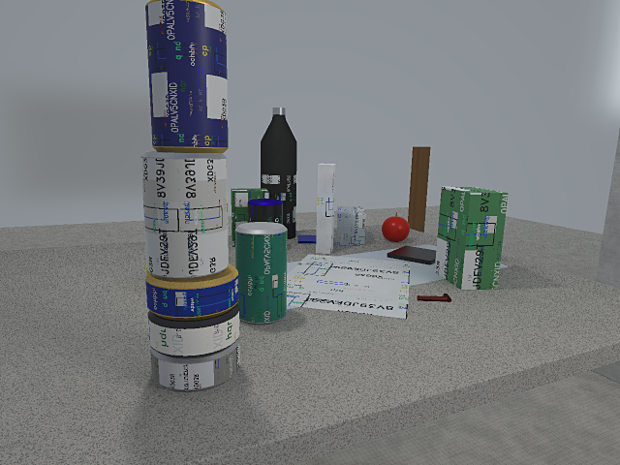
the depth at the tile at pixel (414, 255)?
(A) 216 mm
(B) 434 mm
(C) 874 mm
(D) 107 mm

C

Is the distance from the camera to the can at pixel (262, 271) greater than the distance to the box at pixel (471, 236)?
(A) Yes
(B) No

B

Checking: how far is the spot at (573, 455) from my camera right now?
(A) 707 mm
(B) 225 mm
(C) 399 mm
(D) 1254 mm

D

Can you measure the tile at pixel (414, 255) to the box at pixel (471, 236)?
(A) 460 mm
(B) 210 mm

B

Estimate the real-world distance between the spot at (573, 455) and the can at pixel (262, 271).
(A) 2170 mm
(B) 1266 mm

B

